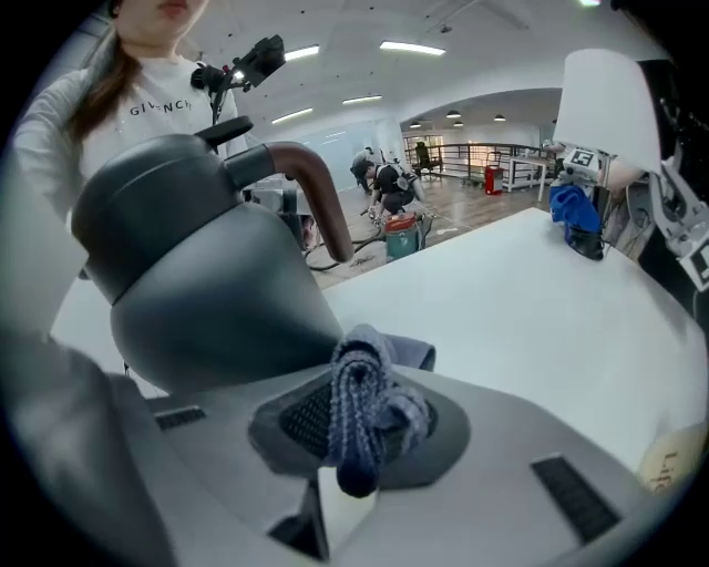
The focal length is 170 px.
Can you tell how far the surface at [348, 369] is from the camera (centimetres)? 8.4cm
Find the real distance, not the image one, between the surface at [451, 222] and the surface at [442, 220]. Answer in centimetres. 12.9cm
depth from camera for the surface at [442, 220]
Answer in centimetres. 216.7cm
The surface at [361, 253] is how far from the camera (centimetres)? 191.4cm
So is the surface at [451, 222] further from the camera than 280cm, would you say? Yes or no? no
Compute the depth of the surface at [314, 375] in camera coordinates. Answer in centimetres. 8.2cm
